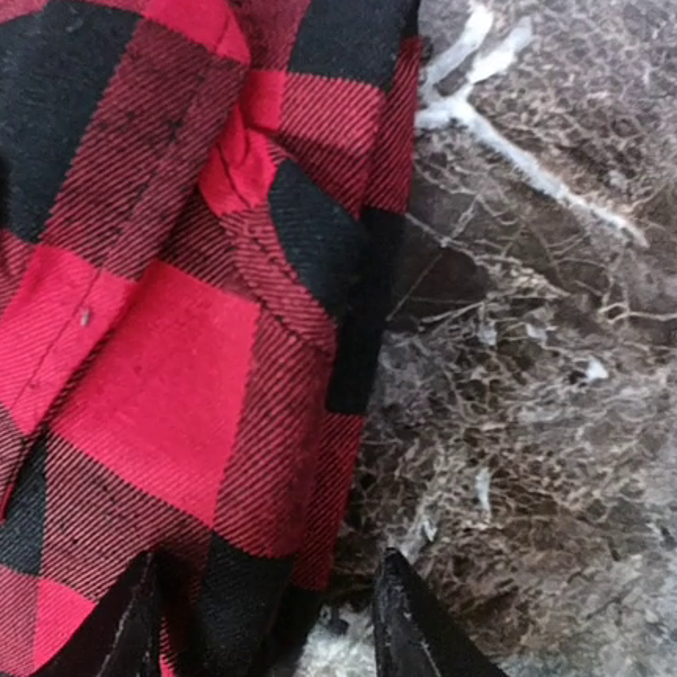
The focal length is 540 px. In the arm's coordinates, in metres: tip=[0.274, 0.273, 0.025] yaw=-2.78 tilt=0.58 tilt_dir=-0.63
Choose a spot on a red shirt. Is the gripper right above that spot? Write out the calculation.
Red shirt: at (83, 276)
Spot straight below the gripper: (268, 574)
Error right in the image ~ -0.025 m
Error up in the image ~ 0.056 m
Image right, in the arm's axes = (cos(yaw), sin(yaw)) = (cos(-2.78), sin(-2.78)) = (-0.935, -0.354)
Image up, in the arm's axes = (-sin(yaw), cos(yaw)) = (0.354, -0.935)
Move = error right * image right + error up * image up = -0.025 * (-0.935, -0.354) + 0.056 * (0.354, -0.935) = (0.043, -0.044) m
Goal = tip + move = (0.274, 0.273) + (0.043, -0.044) = (0.317, 0.229) m
Length of the move = sqrt(0.043**2 + (-0.044)**2) = 0.062 m
Lined up (within 0.02 m)? 0.062 >= 0.02, so no
